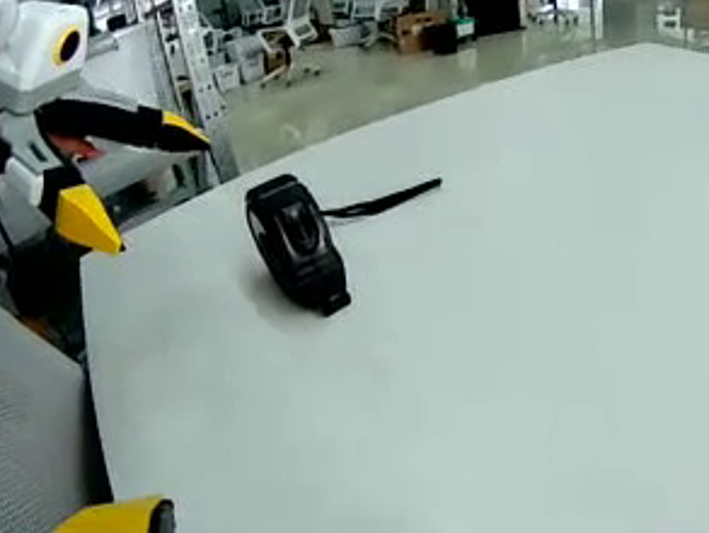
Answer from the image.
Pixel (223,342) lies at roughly 37.8 centimeters from the camera.
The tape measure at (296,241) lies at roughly 36.5 centimeters from the camera.
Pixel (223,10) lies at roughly 525.8 centimeters from the camera.
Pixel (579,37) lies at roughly 415.7 centimeters from the camera.
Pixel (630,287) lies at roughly 32.3 centimeters from the camera.
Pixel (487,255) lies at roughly 39.4 centimeters from the camera.
